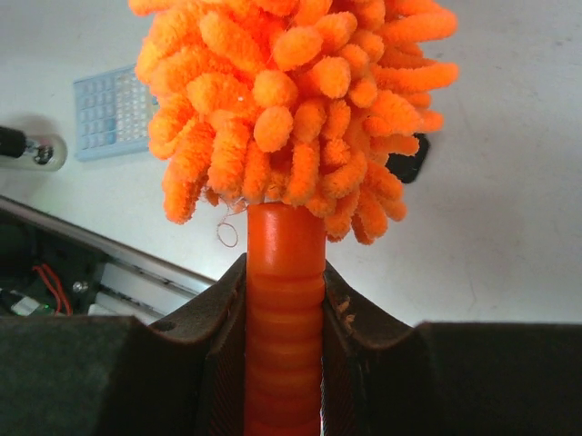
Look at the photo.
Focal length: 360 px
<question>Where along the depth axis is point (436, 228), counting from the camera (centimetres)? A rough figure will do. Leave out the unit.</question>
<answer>26</answer>
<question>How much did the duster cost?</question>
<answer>Can't tell from the photo.</answer>
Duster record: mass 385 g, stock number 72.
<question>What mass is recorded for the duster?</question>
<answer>The recorded mass of the duster is 385 g.</answer>
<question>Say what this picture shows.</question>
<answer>A black gripper holds a fluffy orange duster by its handle above a pale surface.</answer>
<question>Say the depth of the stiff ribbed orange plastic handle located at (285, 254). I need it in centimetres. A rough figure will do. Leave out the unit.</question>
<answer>11</answer>
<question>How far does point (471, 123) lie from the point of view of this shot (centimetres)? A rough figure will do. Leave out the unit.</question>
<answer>26</answer>
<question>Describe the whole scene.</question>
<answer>An orange duster with soft, finger-like strands is held upright between dark gripper jaws. Behind it is a whitish tabletop with a light blue gridded object and a partly hidden black object on it. At the lower left, past the table's edge, there are some red wires and dark equipment.</answer>
